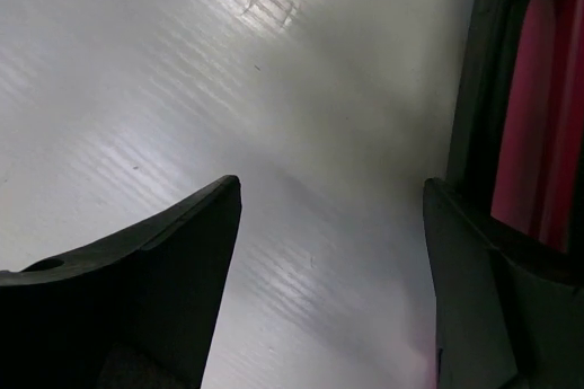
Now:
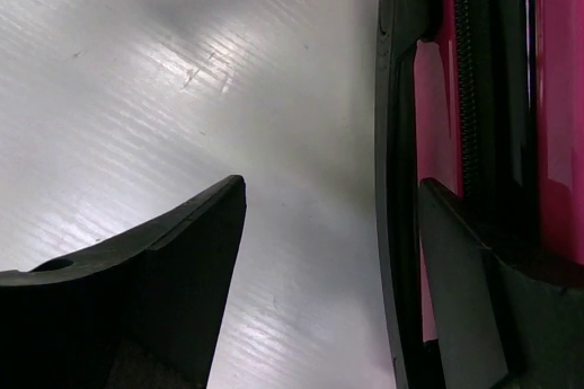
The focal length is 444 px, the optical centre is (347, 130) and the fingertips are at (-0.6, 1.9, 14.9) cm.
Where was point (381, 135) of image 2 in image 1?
[469, 91]
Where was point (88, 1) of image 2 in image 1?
out of view
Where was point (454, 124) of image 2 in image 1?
[572, 95]
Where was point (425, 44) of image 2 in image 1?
out of view
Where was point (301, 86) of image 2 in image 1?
[373, 27]
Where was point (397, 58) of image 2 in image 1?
[506, 0]
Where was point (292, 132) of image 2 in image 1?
[355, 78]
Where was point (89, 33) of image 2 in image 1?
out of view
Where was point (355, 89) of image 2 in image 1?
[437, 38]
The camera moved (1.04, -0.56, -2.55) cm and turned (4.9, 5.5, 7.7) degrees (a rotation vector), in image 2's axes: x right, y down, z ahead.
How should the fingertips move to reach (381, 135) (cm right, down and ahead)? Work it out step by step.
Match in image 1: (469, 91)
Lens distortion: small
Corrected for the turn = (469, 91) rotated by (-4.9, -5.5, -7.7) degrees = (420, 117)
Shift in x = 420 − 381 = 39 px
Pixels from centre = 420 − 347 = 73 px
Depth = (focal length × move right − pixels from centre × move ahead) ÷ shift = (444 × 1.04 − 73 × (-2.55)) ÷ 39 = (461.76 − (-186.15)) ÷ 39 = 647.91 ÷ 39 = 16.6 cm
Right of the camera = (x − centre x) × depth ÷ focal length = (381 − 347) × 16.6 ÷ 444 = 1.3 cm
Down from the camera = (y − centre y) × depth ÷ focal length = (135 − 130) × 16.6 ÷ 444 = 0.2 cm
From the fingertips = (right, down, depth) − fingertips = (1.3, 0.2, 16.6) − (-0.6, 1.9, 14.9) = (1.9, -1.7, 1.7) cm
Between the fingers? no
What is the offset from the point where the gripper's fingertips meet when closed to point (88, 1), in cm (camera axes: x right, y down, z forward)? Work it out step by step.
Match in image 1: out of view, so can't triangulate
Depth by eye ≈ 19.9 cm
Right of the camera ≈ -11.8 cm
Down from the camera ≈ -5.9 cm
From the fingertips = (right, down, depth) − fingertips = (-11.8, -5.9, 19.9) − (-0.6, 1.9, 14.9) = (-11.2, -7.8, 5.0) cm
Between the fingers? no
